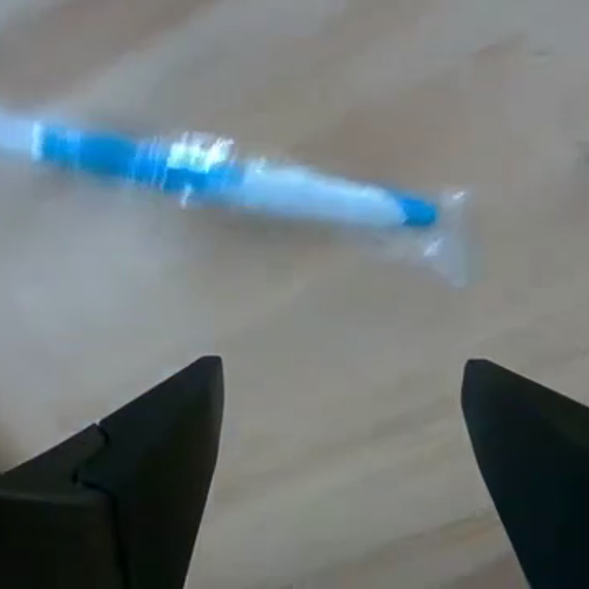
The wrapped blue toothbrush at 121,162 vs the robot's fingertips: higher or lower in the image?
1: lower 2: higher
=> 2
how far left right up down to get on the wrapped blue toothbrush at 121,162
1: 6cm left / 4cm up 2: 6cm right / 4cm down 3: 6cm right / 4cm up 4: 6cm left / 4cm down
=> 1
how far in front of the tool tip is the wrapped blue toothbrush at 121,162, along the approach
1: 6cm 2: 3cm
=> 1
